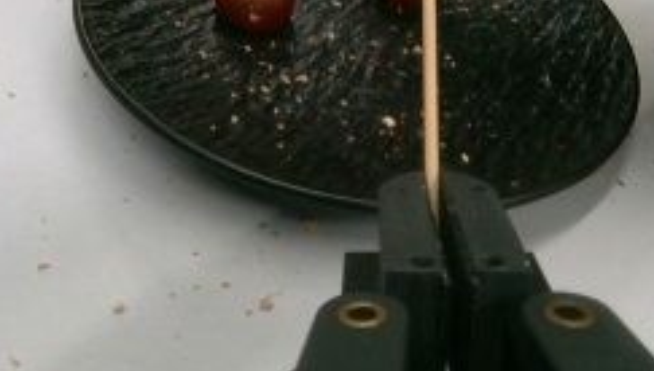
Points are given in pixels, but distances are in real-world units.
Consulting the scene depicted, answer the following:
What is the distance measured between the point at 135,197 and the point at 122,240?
0.015 meters

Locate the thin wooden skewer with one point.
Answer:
(426, 28)

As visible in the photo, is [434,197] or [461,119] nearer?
[434,197]

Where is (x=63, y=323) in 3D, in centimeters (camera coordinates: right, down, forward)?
(-6.5, 3.4, 14.9)

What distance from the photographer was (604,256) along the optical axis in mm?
182

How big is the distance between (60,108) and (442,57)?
0.137 meters

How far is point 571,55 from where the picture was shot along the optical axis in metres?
0.229

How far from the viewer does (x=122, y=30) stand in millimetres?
194

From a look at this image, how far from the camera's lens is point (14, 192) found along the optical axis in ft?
0.566

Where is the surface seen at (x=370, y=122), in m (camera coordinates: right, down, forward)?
(0.015, -0.021, 0.194)

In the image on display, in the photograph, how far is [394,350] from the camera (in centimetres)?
6.5

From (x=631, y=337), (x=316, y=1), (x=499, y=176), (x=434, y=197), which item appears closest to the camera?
(x=631, y=337)

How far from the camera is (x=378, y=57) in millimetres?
221

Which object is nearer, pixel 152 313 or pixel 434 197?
pixel 434 197

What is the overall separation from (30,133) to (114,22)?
4.4 cm

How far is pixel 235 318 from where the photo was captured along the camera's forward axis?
15.4cm

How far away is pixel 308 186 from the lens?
15.6 cm

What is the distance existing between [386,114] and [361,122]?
10 mm
